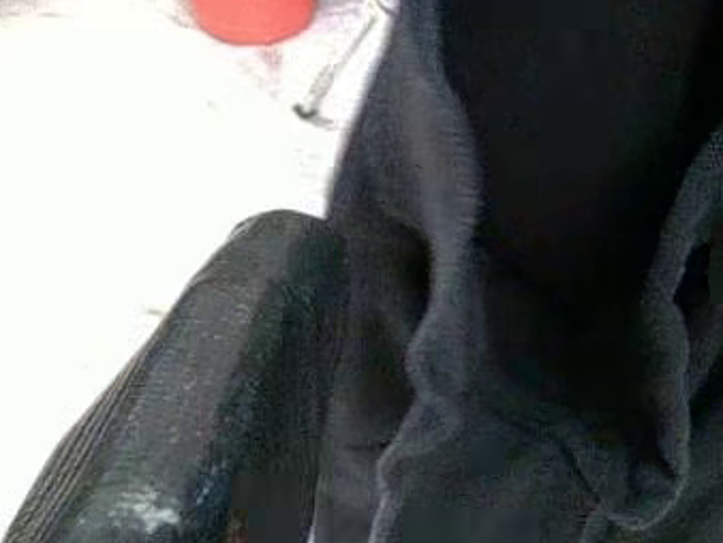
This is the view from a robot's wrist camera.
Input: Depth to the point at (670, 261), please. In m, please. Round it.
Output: It's about 0.10 metres away.
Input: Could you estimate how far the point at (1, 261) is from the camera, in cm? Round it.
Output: Roughly 107 centimetres from the viewpoint.
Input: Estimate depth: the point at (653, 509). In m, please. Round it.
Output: It's 0.12 metres away.
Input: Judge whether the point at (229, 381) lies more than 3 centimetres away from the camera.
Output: Yep.
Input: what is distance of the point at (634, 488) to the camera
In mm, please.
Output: About 123 millimetres.
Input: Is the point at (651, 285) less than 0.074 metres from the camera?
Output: Nope.
